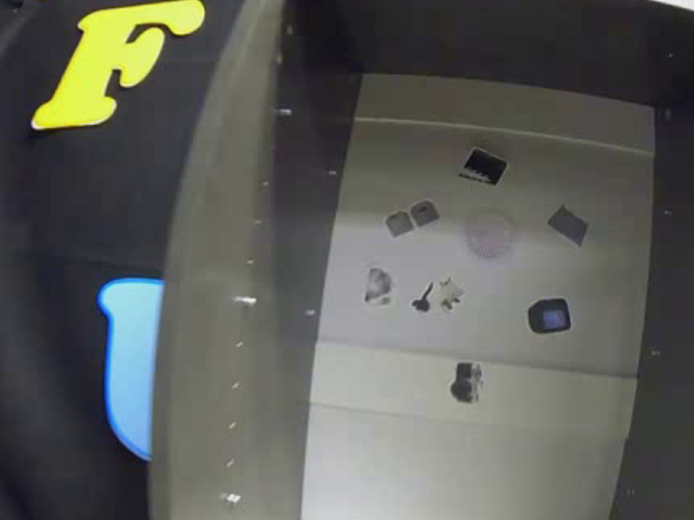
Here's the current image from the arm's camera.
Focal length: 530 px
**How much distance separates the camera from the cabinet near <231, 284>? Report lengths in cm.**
Roughly 35.1 centimetres

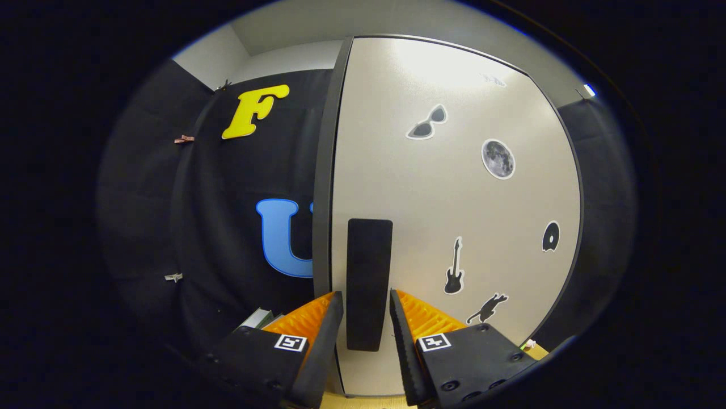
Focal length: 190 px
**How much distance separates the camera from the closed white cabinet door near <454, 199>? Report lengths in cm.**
Roughly 14.8 centimetres

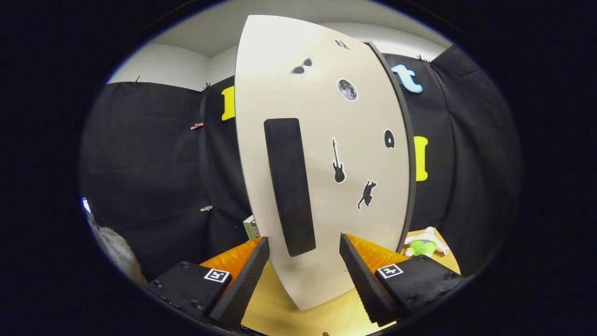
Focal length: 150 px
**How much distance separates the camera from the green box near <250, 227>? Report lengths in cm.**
Roughly 59.5 centimetres

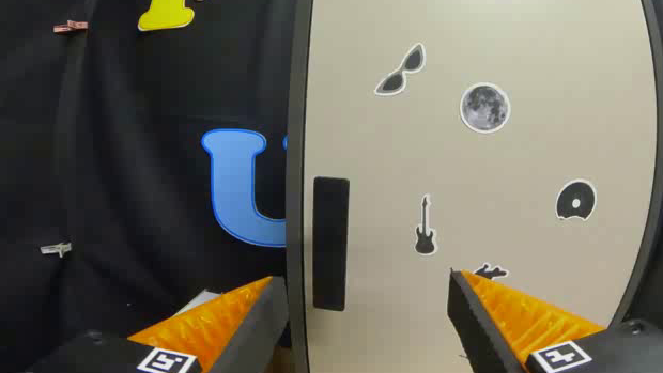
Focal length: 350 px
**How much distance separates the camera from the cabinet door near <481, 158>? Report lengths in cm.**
Roughly 27.2 centimetres

